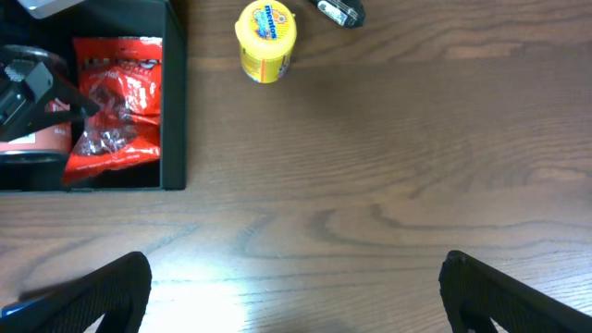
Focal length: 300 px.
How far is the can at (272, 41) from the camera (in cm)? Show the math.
True size ≈ 5.3 cm
Endpoints: (239, 41), (294, 41)
Apparent size = 294 - 239 = 55 px
Depth = focal length * true size / apparent size = 300 * 5.3 / 55 = 28.9 cm
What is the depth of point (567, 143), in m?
0.41
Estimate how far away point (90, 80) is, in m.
0.30
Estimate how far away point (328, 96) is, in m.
0.38
